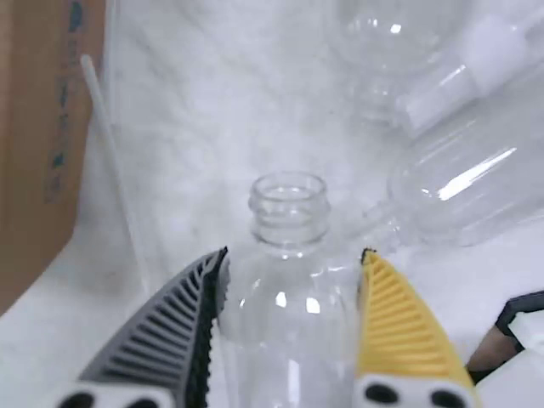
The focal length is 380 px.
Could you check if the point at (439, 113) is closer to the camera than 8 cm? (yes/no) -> No
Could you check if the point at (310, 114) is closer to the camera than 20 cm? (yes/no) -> Yes
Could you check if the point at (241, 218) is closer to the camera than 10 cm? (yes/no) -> No
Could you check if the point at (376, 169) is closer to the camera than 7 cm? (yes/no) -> No
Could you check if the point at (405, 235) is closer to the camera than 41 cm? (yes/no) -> Yes
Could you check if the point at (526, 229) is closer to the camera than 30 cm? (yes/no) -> Yes
